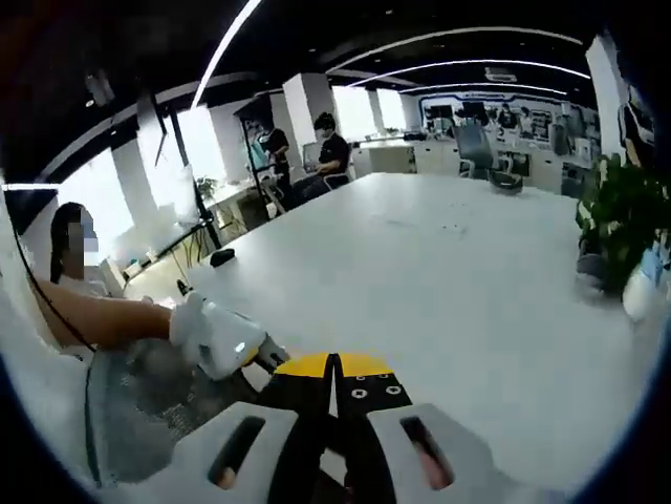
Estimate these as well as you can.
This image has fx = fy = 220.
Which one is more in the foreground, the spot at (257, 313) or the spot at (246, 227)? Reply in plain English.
Going with the spot at (257, 313).

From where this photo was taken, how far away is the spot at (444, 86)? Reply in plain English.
Depth: 4.02 m.

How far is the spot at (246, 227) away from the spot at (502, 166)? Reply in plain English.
The distance is about 3.21 m.

